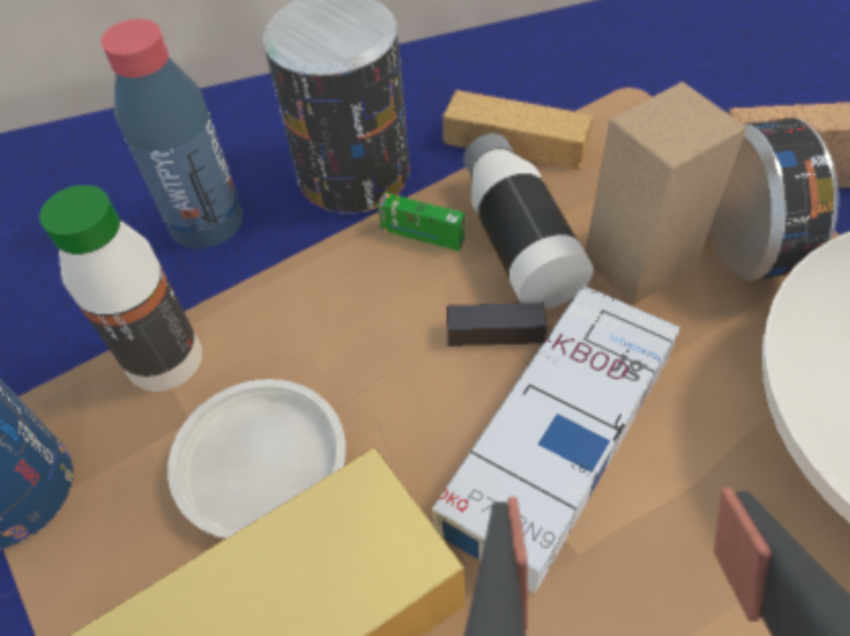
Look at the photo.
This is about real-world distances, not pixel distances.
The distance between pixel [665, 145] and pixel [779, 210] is 7 centimetres.
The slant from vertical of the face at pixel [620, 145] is 1°.
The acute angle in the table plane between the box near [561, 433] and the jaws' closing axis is 56°.
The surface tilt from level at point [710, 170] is 90°.
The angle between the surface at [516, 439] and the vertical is 90°.
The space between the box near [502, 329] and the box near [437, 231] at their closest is 5 centimetres.
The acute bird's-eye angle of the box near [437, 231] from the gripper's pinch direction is 23°.
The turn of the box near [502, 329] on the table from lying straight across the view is 0°.
